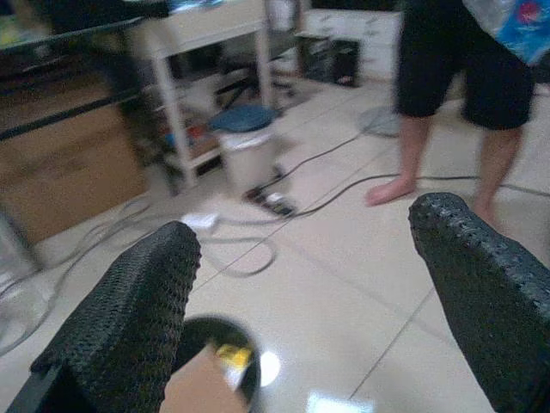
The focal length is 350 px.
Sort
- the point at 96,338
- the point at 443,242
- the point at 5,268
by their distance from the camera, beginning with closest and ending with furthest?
the point at 96,338 → the point at 443,242 → the point at 5,268

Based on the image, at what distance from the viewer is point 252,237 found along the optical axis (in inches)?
51.40

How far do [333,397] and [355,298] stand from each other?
11.74 inches

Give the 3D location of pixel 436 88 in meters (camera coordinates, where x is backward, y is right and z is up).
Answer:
(-1.074, 0.490, 0.365)

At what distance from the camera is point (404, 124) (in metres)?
1.240

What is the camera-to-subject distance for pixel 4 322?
1.095 m

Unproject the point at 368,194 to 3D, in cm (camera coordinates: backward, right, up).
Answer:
(-141.1, 36.2, 4.6)

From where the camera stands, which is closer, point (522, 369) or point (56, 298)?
point (522, 369)

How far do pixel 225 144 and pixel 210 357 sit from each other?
90.8 cm

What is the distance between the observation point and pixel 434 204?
9.1cm

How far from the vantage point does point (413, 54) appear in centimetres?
103.5

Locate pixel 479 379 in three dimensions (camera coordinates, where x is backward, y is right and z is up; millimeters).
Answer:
(-74, 42, -36)

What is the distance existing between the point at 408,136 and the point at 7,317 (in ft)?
4.831

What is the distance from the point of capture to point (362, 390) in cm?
86.4

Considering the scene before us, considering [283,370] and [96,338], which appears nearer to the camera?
[96,338]

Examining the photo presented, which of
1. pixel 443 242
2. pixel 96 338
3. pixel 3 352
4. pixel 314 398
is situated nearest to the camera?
pixel 96 338

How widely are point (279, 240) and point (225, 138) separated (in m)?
0.464

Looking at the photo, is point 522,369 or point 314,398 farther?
point 314,398

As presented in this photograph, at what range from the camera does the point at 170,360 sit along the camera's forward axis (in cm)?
8.0

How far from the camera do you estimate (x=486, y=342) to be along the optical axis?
7.0 centimetres

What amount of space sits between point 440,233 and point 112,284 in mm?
75

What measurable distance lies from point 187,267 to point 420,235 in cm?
6.4

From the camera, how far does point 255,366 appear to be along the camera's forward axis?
0.693 m
